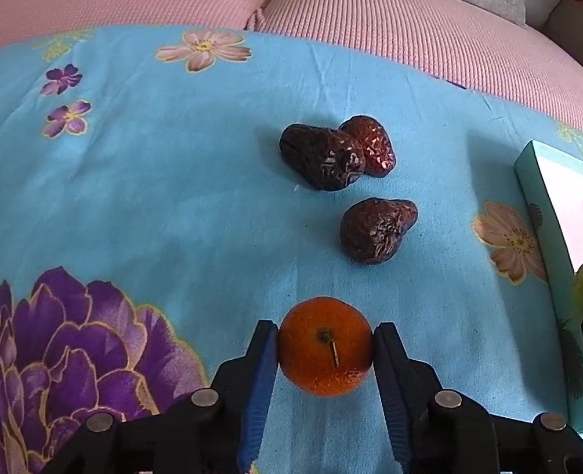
**How far is the spot at pixel (394, 77) from where the picture was taken (centimeters)? Leave out the unit.**
30.5

**Can you tell me whether the spot at pixel (304, 299) or the spot at pixel (579, 112) is closer to the camera?**
spot at pixel (304, 299)

**checking depth order, the spot at pixel (155, 132) or the spot at pixel (219, 266) nearer the camera?**
spot at pixel (219, 266)

**The spot at pixel (243, 283) — depth (centimeters)? Leave out the unit.**
17.4

**I need to know: is the spot at pixel (67, 168) over 30 centimetres from the camera?**
no

